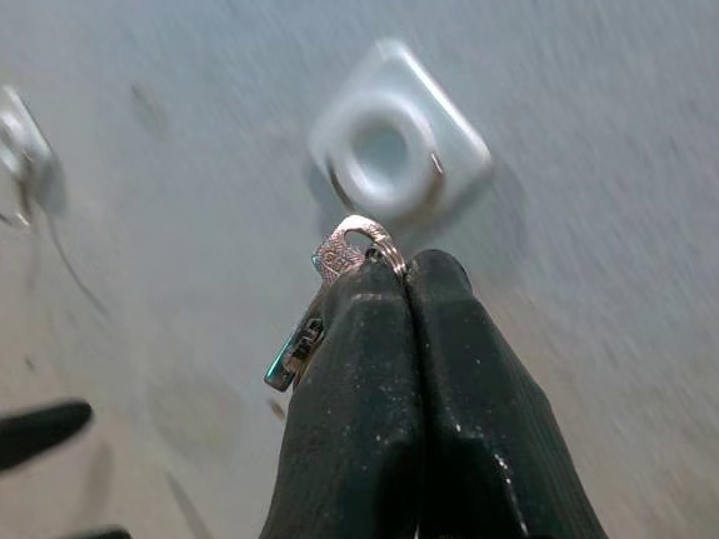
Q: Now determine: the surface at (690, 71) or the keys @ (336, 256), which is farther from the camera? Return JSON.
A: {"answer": "keys @ (336, 256)"}
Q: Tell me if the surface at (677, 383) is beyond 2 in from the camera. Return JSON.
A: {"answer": true}
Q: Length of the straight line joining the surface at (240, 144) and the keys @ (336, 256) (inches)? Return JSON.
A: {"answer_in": 2.9}
